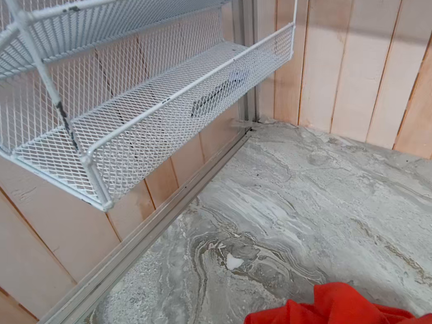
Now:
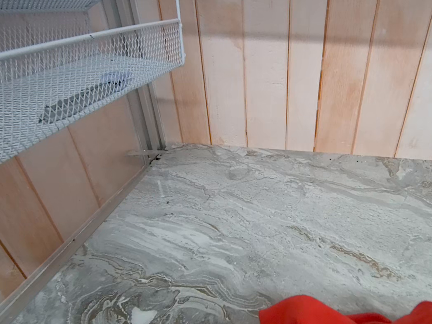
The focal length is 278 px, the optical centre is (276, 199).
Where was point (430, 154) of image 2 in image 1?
out of view
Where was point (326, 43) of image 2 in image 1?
[430, 47]
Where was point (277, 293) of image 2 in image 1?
[332, 272]
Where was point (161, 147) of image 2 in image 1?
[256, 119]
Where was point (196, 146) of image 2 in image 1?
[285, 125]
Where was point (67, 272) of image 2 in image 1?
[186, 215]
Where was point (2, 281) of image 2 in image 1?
[143, 209]
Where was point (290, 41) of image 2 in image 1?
[393, 40]
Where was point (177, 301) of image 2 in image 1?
[258, 257]
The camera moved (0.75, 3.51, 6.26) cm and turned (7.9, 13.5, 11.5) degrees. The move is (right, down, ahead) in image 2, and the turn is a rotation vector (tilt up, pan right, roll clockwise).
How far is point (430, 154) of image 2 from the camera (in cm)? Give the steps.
Match in image 1: out of view, so can't triangulate
Depth ≈ 46.3 cm
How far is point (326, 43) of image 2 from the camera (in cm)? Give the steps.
Match in image 1: (430, 47)
Lens distortion: small, but non-square pixels can throw off triangulation
Depth ≈ 40.2 cm
